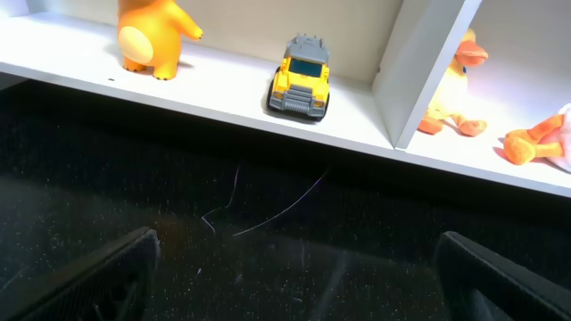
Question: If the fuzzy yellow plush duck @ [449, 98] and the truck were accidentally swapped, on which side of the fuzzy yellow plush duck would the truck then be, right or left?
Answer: right

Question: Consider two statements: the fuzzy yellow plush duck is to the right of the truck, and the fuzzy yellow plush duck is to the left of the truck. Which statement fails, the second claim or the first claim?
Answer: the second claim

